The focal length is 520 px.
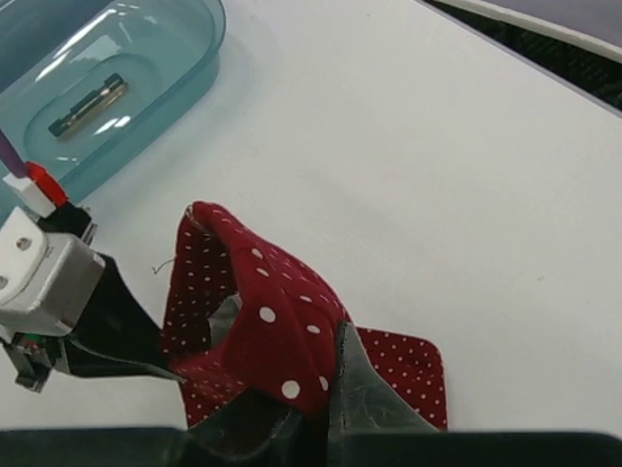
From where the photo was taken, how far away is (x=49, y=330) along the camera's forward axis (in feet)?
0.821

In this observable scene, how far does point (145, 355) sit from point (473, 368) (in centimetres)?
26.8

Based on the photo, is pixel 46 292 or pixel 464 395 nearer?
pixel 46 292

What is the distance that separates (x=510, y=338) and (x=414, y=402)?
10.5 cm

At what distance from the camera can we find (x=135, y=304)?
0.336m

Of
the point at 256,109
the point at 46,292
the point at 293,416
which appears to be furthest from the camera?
the point at 256,109

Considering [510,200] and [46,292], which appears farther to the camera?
[510,200]

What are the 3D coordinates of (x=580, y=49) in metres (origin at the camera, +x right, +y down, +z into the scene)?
(0.303, -0.207, 0.571)

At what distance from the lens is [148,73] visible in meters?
0.635

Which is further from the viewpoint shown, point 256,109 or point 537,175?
point 256,109

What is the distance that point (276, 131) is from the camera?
577 millimetres

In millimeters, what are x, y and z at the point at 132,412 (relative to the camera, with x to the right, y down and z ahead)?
(-164, 165, 474)

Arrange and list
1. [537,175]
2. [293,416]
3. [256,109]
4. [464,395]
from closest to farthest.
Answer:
[293,416] < [464,395] < [537,175] < [256,109]

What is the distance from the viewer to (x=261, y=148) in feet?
1.875

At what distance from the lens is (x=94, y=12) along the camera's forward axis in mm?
688

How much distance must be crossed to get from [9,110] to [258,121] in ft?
1.024

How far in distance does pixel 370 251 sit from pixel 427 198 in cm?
8.0

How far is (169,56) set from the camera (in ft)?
2.095

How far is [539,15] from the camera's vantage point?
0.573m

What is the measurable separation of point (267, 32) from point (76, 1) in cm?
23.9

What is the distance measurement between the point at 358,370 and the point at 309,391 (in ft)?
0.048

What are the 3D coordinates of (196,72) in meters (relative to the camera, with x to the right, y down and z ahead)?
(-0.118, -0.166, 0.555)

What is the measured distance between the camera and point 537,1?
56.2 cm
